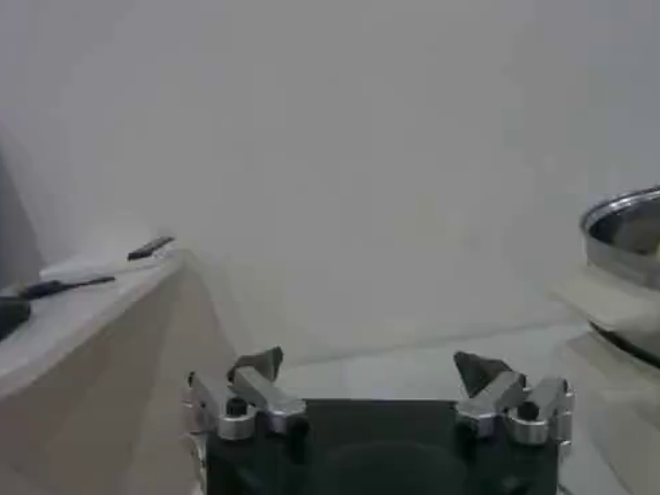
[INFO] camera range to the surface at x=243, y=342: 71.0cm
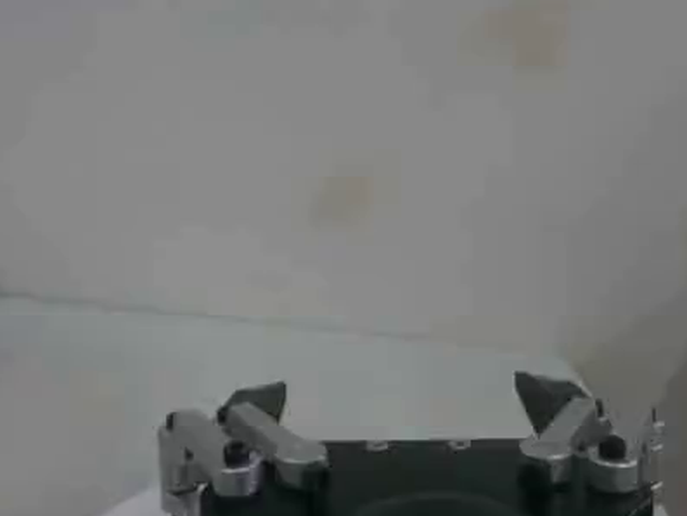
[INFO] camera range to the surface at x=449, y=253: 57.9cm
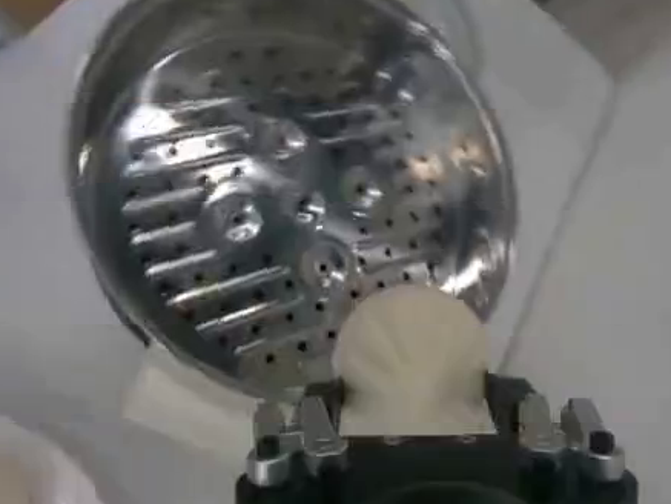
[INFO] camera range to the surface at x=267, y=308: 36.9cm
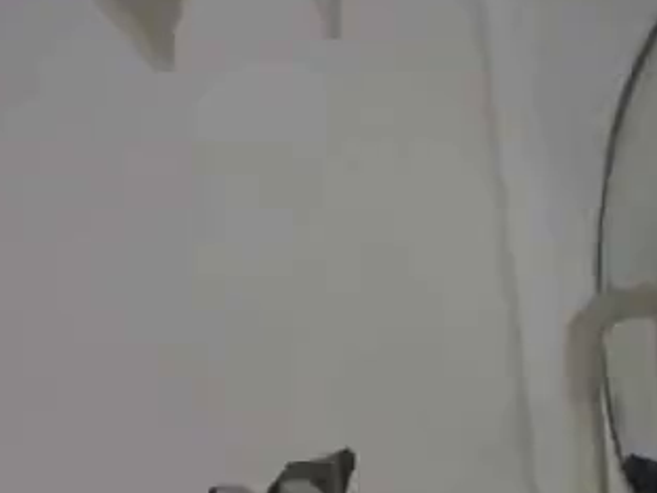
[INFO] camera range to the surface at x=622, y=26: 29.5cm
